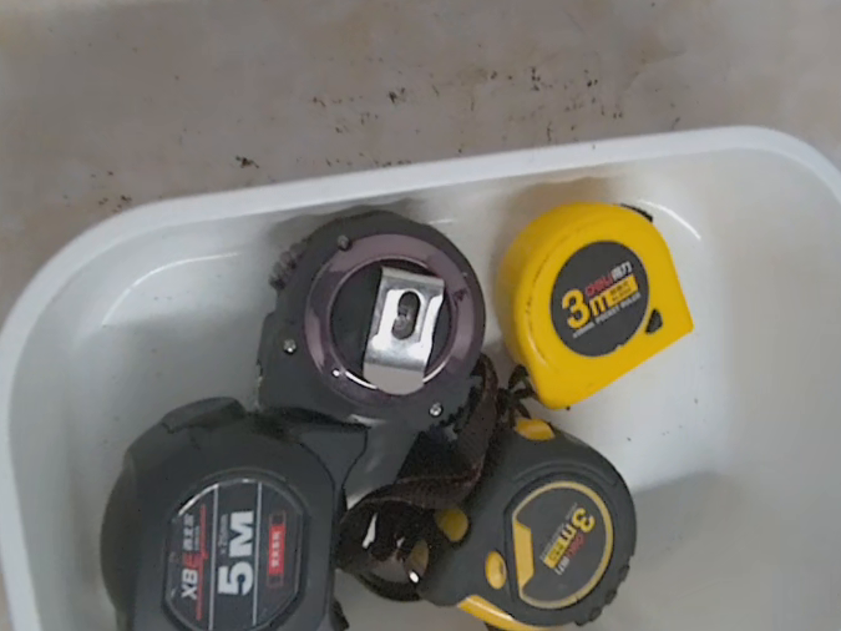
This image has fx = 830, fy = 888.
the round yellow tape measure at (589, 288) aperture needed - 5.6 centimetres.
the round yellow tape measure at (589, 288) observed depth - 25.3 centimetres.
